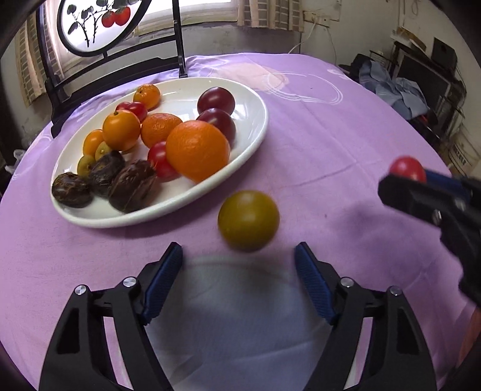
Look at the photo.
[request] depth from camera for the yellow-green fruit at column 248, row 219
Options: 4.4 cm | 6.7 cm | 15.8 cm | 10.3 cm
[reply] 10.3 cm
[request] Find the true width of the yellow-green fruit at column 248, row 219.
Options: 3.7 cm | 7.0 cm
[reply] 3.7 cm
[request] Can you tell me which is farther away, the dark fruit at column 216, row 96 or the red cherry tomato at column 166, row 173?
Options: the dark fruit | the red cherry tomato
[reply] the dark fruit
